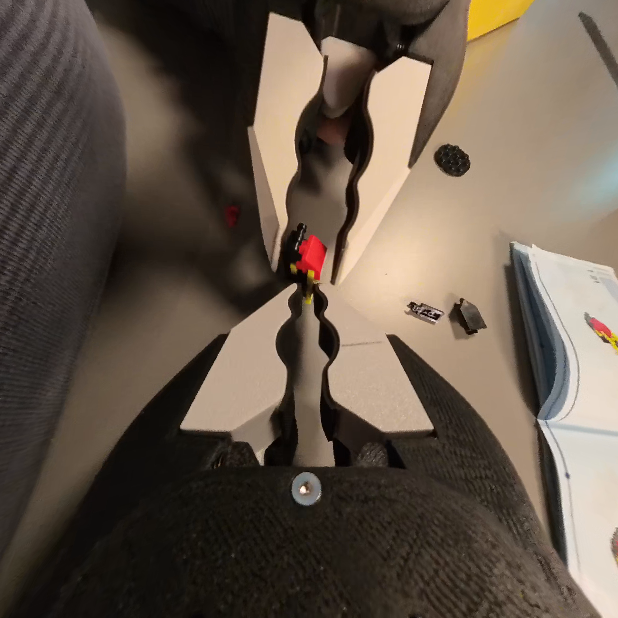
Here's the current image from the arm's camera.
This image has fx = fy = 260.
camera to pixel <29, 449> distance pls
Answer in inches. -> 3.9 in
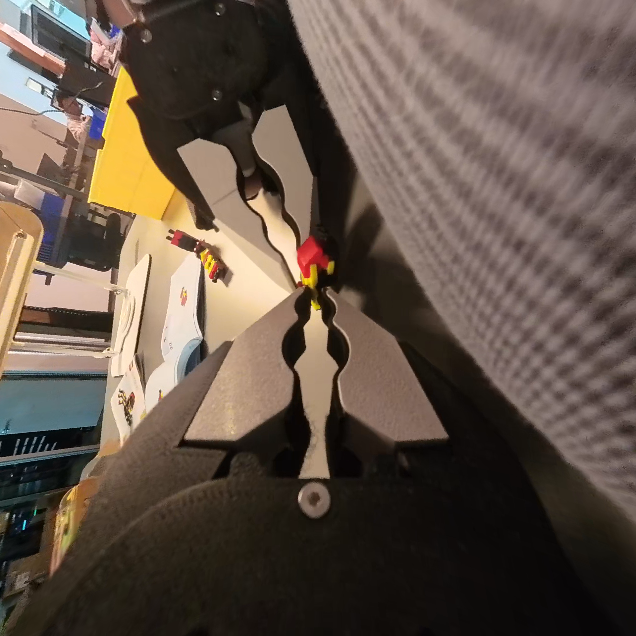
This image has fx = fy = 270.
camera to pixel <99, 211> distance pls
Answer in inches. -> 93.3 in
